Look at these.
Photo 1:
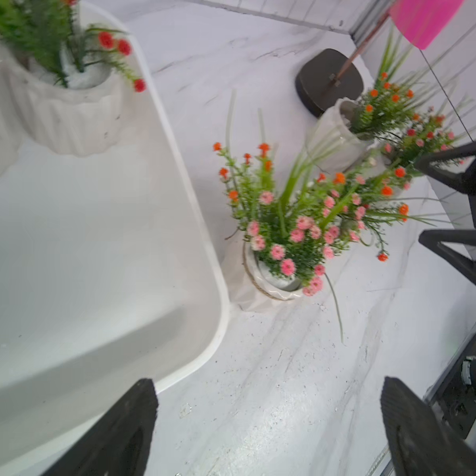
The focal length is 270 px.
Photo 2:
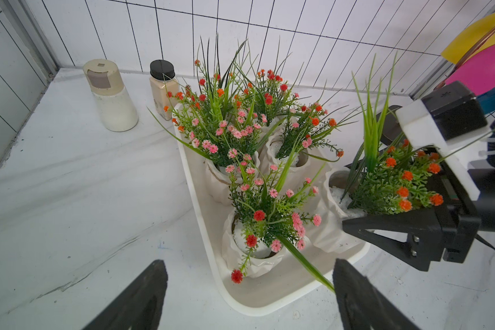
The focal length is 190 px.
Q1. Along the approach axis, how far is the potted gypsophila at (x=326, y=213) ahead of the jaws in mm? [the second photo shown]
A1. 118 millimeters

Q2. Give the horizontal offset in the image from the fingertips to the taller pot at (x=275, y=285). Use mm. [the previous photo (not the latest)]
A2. right by 11 millimeters

